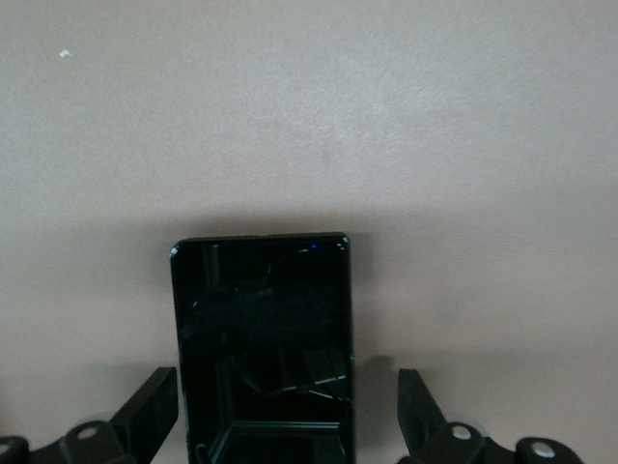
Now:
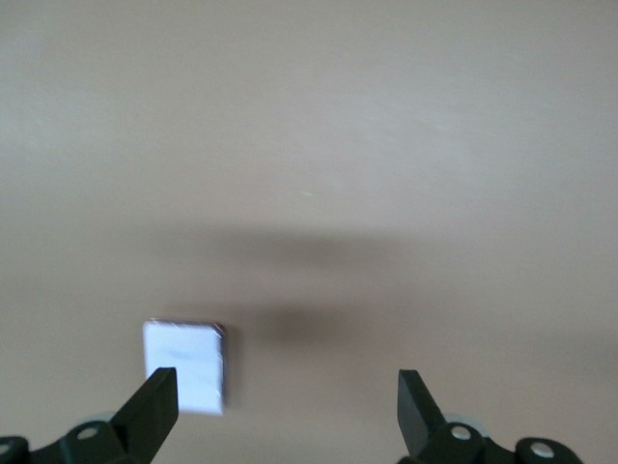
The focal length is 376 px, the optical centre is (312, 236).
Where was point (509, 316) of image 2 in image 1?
[558, 274]
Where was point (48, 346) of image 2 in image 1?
out of view
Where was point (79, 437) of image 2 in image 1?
on the gripper
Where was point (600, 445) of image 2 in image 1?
out of view
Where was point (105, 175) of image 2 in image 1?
out of view
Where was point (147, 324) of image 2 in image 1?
out of view
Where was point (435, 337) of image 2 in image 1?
[412, 344]
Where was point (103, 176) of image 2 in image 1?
out of view
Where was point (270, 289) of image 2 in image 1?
[45, 297]
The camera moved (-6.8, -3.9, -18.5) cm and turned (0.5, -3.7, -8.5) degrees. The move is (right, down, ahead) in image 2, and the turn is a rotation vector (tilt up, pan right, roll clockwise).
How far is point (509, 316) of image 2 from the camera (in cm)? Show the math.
In image 1: (558, 274)
Lens distortion: small
With the camera's turn undone = (558, 274) rotated by (-0.5, 3.7, 8.5) degrees = (585, 319)
Parallax in x = 585 - 509 = 76 px
Pixels from centre = 585 - 312 = 273 px
Depth = (focal length * move right - pixels from centre * move ahead) / parallax = (376 * (-6.8) - 273 * (-18.5)) / 76 = (-2556.8 - (-5050.5)) / 76 = 2493.7 / 76 = 32.8 cm
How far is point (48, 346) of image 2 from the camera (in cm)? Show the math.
In image 1: out of view, so can't triangulate
Estimated depth: about 38.2 cm
